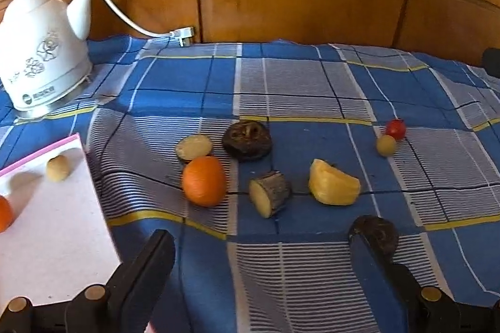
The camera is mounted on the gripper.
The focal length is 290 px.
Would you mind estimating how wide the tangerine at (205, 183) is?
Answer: 36 millimeters
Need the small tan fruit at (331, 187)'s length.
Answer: 47 millimeters
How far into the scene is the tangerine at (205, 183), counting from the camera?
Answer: 227 millimeters
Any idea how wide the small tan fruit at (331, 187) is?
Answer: 32 millimeters
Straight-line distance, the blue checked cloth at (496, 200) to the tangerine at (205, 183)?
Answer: 328 millimeters
